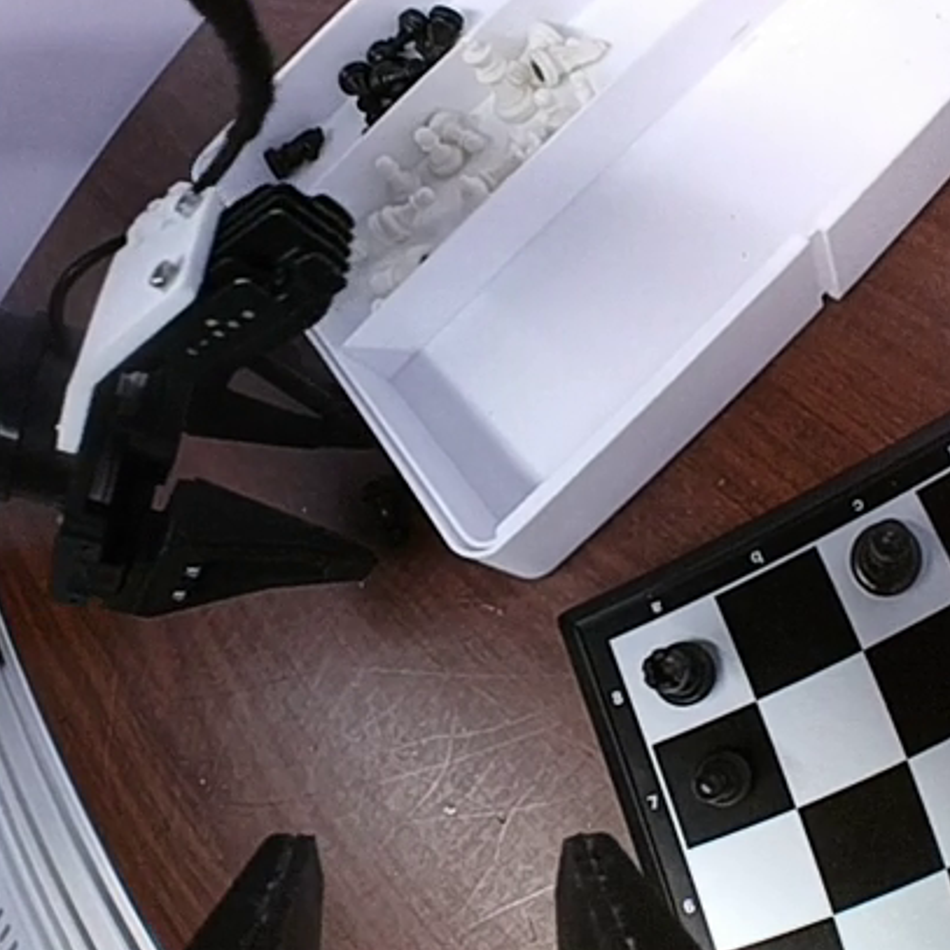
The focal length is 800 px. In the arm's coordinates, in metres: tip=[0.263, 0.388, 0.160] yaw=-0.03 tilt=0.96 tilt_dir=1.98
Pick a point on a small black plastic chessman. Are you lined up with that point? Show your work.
Small black plastic chessman: at (722, 783)
Spot straight below the gripper: (682, 816)
Offset right in the picture ≈ 0.013 m
Offset up in the picture ≈ 0.008 m
Picture right, in the arm's axes = (cos(yaw), sin(yaw)) = (cos(-0.03), sin(-0.03)) = (1.000, -0.030)
Picture up, in the arm's axes = (-sin(yaw), cos(yaw)) = (0.030, 1.000)
Move = offset right × picture right + offset up × picture up = 0.013 × (1.000, -0.030) + 0.008 × (0.030, 1.000) = (0.013, 0.008) m
New position = tip + move = (0.263, 0.388) + (0.013, 0.008) = (0.276, 0.396) m
Distance to move = √(0.013² + 0.008²) = 0.015 m
Lined up (within 0.02 m)? 0.015 < 0.02, so yes
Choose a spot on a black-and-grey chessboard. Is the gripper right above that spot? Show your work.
Black-and-grey chessboard: at (930, 843)
Spot straight below the gripper: (682, 816)
Offset right in the picture ≈ 0.067 m
Offset up in the picture ≈ -0.016 m
Picture right, in the arm's axes = (cos(yaw), sin(yaw)) = (cos(-0.03), sin(-0.03)) = (1.000, -0.030)
Picture up, in the arm's axes = (-sin(yaw), cos(yaw)) = (0.030, 1.000)
Move = offset right × picture right + offset up × picture up = 0.067 × (1.000, -0.030) + (-0.016) × (0.030, 1.000) = (0.067, -0.018) m
New position = tip + move = (0.263, 0.388) + (0.067, -0.018) = (0.330, 0.370) m
Distance to move = √(0.067² + (-0.018)²) = 0.069 m
Lined up (within 0.02 m)? 0.069 ≥ 0.02, so no
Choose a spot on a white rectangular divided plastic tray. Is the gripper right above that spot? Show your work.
White rectangular divided plastic tray: at (815, 59)
Spot straight below the gripper: (682, 816)
Offset right in the picture ≈ 0.095 m
Offset up in the picture ≈ 0.249 m
Picture right, in the arm's axes = (cos(yaw), sin(yaw)) = (cos(-0.03), sin(-0.03)) = (1.000, -0.030)
Picture up, in the arm's axes = (-sin(yaw), cos(yaw)) = (0.030, 1.000)
Move = offset right × picture right + offset up × picture up = 0.095 × (1.000, -0.030) + 0.249 × (0.030, 1.000) = (0.102, 0.246) m
New position = tip + move = (0.263, 0.388) + (0.102, 0.246) = (0.365, 0.634) m
Distance to move = √(0.102² + 0.246²) = 0.266 m
Lined up (within 0.02 m)? 0.266 ≥ 0.02, so no
